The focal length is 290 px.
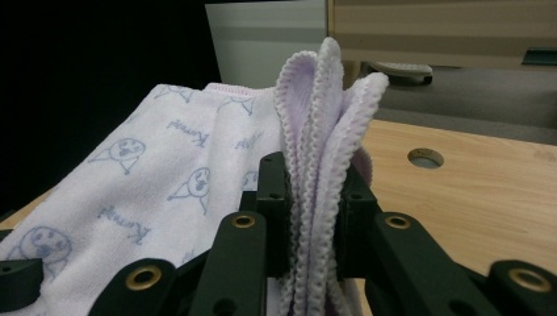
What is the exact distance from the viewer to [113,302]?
0.050 meters

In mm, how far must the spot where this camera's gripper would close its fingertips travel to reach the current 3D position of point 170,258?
69

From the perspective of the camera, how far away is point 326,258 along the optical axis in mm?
76

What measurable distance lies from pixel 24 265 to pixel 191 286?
11.5 centimetres

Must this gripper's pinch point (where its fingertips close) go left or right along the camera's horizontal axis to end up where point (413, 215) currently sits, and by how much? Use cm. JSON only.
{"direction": "right", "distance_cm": 15.7}

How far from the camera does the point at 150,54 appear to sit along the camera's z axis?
1256 millimetres

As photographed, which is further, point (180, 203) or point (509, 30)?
point (509, 30)

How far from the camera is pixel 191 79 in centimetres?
144.5

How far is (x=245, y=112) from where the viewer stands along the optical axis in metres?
0.183

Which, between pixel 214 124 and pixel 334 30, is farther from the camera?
pixel 334 30

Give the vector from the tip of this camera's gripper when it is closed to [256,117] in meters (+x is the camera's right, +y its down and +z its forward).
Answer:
(-0.022, -0.031, 0.066)

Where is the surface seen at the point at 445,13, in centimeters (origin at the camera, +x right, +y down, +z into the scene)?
(67.5, -57.7, 113.8)

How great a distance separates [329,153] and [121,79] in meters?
1.351

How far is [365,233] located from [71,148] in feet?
4.565

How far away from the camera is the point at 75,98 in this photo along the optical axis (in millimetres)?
1098

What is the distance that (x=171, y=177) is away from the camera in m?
0.162

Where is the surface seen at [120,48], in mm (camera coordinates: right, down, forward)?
(-644, -447, 1158)

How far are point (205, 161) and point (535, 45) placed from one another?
1.421 m

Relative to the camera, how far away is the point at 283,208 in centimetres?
7.7

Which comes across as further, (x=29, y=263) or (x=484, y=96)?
(x=484, y=96)

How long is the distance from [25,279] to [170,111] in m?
0.112

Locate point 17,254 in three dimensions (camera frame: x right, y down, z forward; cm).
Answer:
(-12.1, 4.5, 13.2)

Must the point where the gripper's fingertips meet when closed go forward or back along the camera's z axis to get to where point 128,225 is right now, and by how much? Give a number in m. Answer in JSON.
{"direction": "forward", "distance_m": 0.023}

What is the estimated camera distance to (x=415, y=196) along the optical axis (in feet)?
1.214

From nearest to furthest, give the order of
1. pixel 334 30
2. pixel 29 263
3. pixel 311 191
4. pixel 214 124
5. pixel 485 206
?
pixel 311 191 → pixel 29 263 → pixel 214 124 → pixel 485 206 → pixel 334 30

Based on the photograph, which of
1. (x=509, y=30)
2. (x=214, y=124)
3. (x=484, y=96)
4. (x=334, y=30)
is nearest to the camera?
(x=214, y=124)

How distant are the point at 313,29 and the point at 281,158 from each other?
1421 mm
